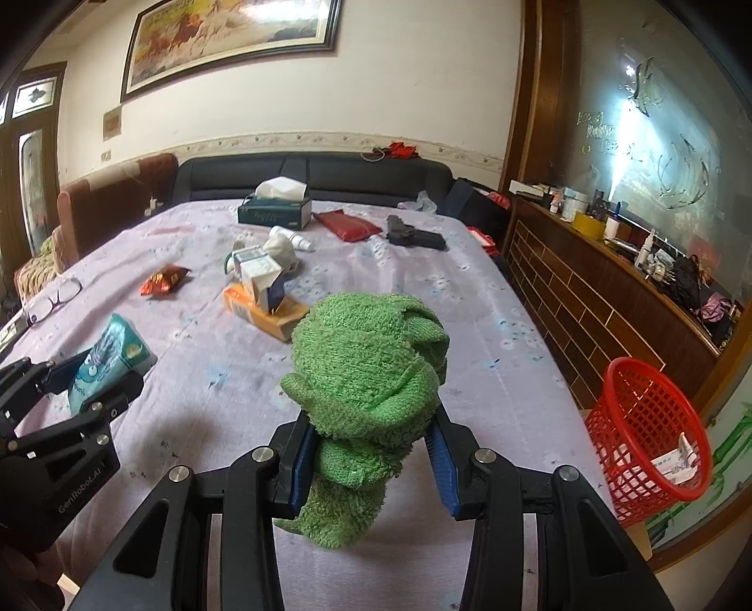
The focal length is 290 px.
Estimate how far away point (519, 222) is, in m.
1.104
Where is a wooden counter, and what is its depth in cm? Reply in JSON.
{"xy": [611, 282], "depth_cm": 52.4}
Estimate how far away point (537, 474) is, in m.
0.067
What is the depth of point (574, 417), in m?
0.225
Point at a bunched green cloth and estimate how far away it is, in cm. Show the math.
Pixel: (372, 357)
Edges: (297, 403), (423, 436)
Span in the image = √((423 - 297)² + (436 - 403)²) = 130 px
Physical span ≈ 4.3 cm
Distance = focal length · physical span / span in the image = 290 · 4.3 / 130 = 9.6 cm
